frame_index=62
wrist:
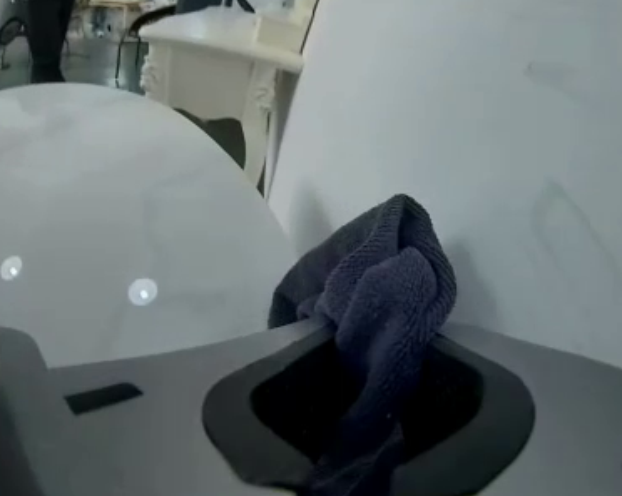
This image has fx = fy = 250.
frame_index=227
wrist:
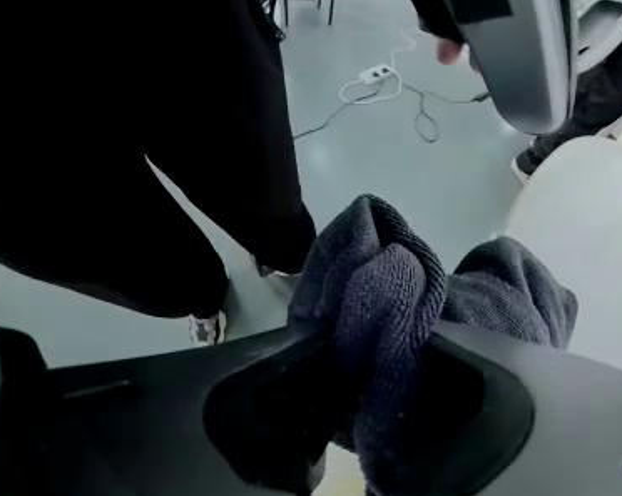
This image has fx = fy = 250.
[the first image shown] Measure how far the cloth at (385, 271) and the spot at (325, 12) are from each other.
approx. 25.9 inches
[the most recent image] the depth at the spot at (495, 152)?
approx. 39.2 inches
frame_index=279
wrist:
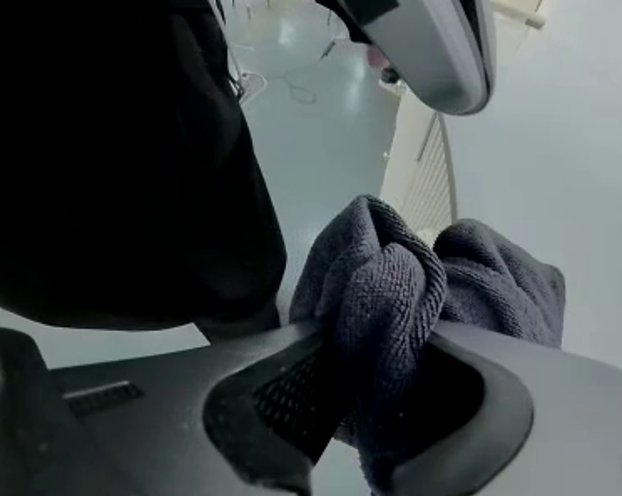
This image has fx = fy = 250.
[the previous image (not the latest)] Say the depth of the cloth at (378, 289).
approx. 3.4 inches
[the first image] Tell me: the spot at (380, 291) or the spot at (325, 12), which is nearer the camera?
the spot at (380, 291)
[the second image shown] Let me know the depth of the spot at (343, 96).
approx. 45.3 inches
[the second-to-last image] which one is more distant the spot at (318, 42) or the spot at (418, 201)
the spot at (318, 42)
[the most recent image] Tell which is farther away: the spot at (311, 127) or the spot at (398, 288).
the spot at (311, 127)
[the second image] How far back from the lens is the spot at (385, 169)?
approx. 39.4 inches
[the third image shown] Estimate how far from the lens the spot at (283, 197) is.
approx. 43.3 inches
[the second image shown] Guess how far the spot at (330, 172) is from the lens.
approx. 39.7 inches
